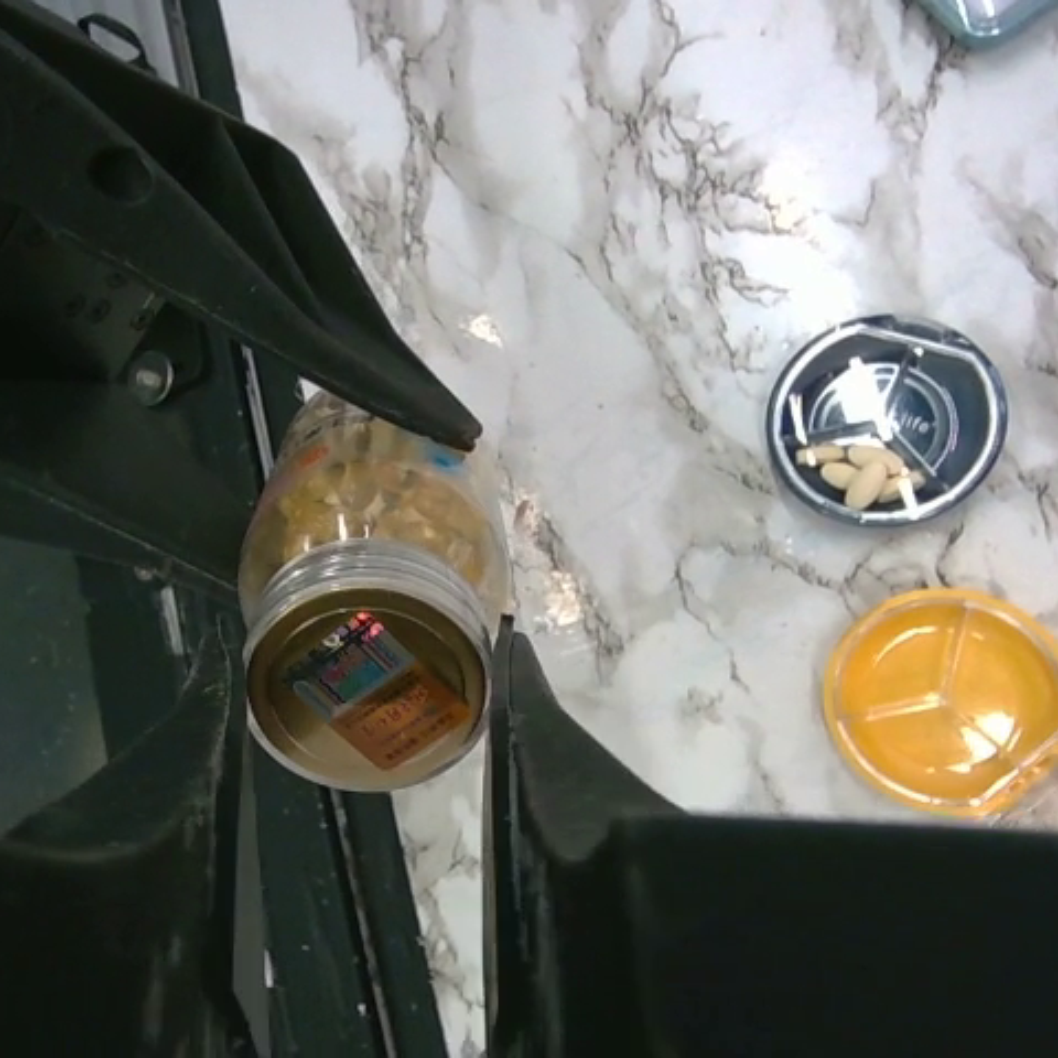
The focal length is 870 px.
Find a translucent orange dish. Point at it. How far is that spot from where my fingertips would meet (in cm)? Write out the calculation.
Where the fingertips would meet: at (389, 648), depth: about 14.9 cm
Translucent orange dish: at (955, 706), depth: about 29.3 cm
Ahead = object depth - fingertip depth = 29.3 - 14.9 = 14.4 cm
Right of the fingertips: about 18.7 cm
Down from the fingertips: about 3.9 cm
Total distance = sqrt(ahead^2 + right^2 + down^2) = sqrt(14.4^2 + 18.7^2 + 3.9^2) = 23.9 cm
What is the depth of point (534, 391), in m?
0.374
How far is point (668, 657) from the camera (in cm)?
34.0
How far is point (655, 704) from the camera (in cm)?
34.1
